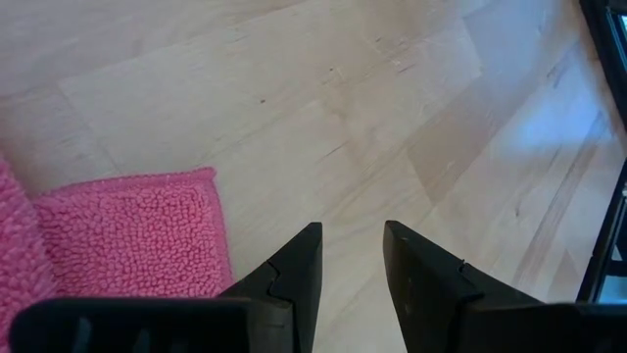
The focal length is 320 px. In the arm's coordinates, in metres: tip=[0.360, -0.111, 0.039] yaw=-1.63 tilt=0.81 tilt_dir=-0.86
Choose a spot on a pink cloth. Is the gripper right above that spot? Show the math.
Pink cloth: at (133, 234)
Spot straight below the gripper: (293, 236)
Error right in the picture ~ -0.060 m
Error up in the picture ~ 0.000 m
Picture right, in the arm's axes = (cos(yaw), sin(yaw)) = (cos(-1.63), sin(-1.63)) = (-0.059, -0.998)
Picture up, in the arm's axes = (-sin(yaw), cos(yaw)) = (0.998, -0.059)
Move = error right * picture right + error up * picture up = -0.060 * (-0.059, -0.998) + 0.000 * (0.998, -0.059) = (0.004, 0.060) m
Goal = tip + move = (0.360, -0.111) + (0.004, 0.060) = (0.364, -0.051) m
Length of the move = sqrt(0.004**2 + 0.060**2) = 0.060 m
Lined up (within 0.02 m)? 0.060 >= 0.02, so no
